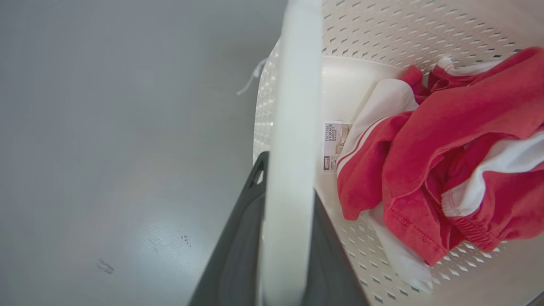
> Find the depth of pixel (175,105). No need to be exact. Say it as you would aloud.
One hundred eighty-six millimetres
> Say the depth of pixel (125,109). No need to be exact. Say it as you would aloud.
One hundred seventy-three millimetres
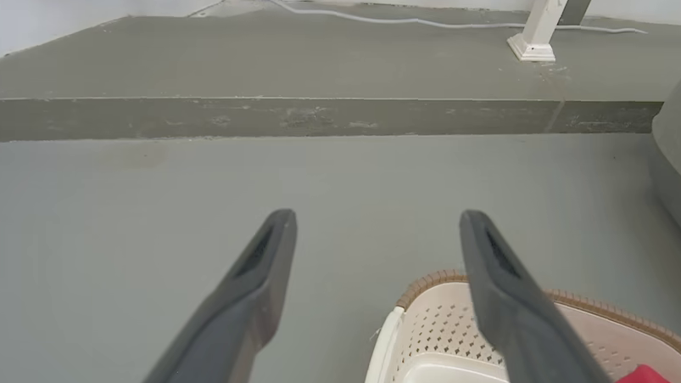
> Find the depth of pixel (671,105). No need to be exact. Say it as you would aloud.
Five hundred forty-three millimetres
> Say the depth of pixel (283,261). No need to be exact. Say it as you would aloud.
Ninety-seven millimetres
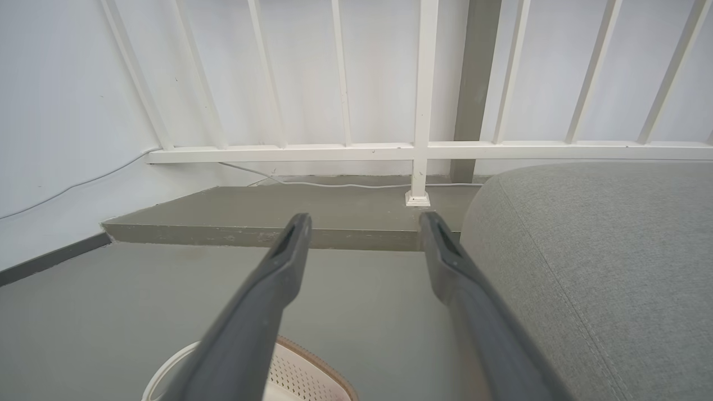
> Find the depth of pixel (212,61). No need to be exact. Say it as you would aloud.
Eight hundred seventy-nine millimetres
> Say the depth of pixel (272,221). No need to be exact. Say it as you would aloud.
Eight hundred sixteen millimetres
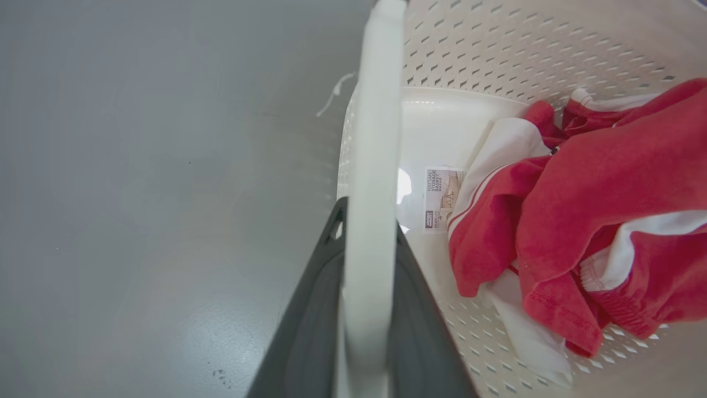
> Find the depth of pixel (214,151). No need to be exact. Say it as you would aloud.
One hundred eighty-eight millimetres
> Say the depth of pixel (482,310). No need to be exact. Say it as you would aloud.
One hundred ninety-eight millimetres
